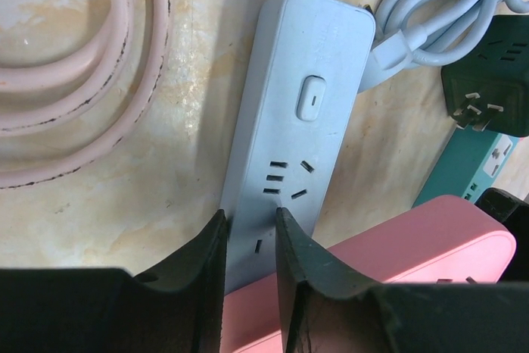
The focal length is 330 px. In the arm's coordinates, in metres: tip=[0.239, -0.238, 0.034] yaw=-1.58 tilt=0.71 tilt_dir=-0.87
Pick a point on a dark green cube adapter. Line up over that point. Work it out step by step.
Dark green cube adapter: at (507, 82)
Where the gripper would land: (252, 216)
Offset right in the image ~ 0.174 m
Offset up in the image ~ 0.048 m
Image right, in the arm's axes = (cos(yaw), sin(yaw)) = (cos(-1.58), sin(-1.58)) = (-0.009, -1.000)
Image up, in the arm's axes = (-sin(yaw), cos(yaw)) = (1.000, -0.009)
Move = offset right * image right + offset up * image up = 0.174 * (-0.009, -1.000) + 0.048 * (1.000, -0.009) = (0.046, -0.174) m
New position = tip + move = (0.239, -0.238) + (0.046, -0.174) = (0.285, -0.412) m
Distance to move = sqrt(0.046**2 + (-0.174)**2) = 0.180 m
Lined up before moving (within 0.02 m)? 0.180 >= 0.02, so no
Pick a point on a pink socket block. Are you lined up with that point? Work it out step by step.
Pink socket block: at (442, 242)
Where the gripper would land: (252, 216)
Offset right in the image ~ 0.055 m
Offset up in the image ~ 0.000 m
Image right, in the arm's axes = (cos(yaw), sin(yaw)) = (cos(-1.58), sin(-1.58)) = (-0.009, -1.000)
Image up, in the arm's axes = (-sin(yaw), cos(yaw)) = (1.000, -0.009)
Move = offset right * image right + offset up * image up = 0.055 * (-0.009, -1.000) + 0.000 * (1.000, -0.009) = (0.000, -0.055) m
New position = tip + move = (0.239, -0.238) + (0.000, -0.055) = (0.239, -0.293) m
Distance to move = sqrt(0.000**2 + (-0.055)**2) = 0.055 m
Lined up (within 0.02 m)? 0.055 >= 0.02, so no
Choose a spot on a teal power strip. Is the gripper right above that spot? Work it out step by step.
Teal power strip: at (477, 151)
Where the gripper would land: (252, 216)
Offset right in the image ~ 0.214 m
Offset up in the image ~ -0.012 m (measured in the arm's xy plane; from this camera angle, the point appears above the landing spot)
Image right, in the arm's axes = (cos(yaw), sin(yaw)) = (cos(-1.58), sin(-1.58)) = (-0.009, -1.000)
Image up, in the arm's axes = (-sin(yaw), cos(yaw)) = (1.000, -0.009)
Move = offset right * image right + offset up * image up = 0.214 * (-0.009, -1.000) + (-0.012) * (1.000, -0.009) = (-0.014, -0.214) m
New position = tip + move = (0.239, -0.238) + (-0.014, -0.214) = (0.225, -0.452) m
Distance to move = sqrt((-0.014)**2 + (-0.214)**2) = 0.214 m
Lined up (within 0.02 m)? 0.214 >= 0.02, so no
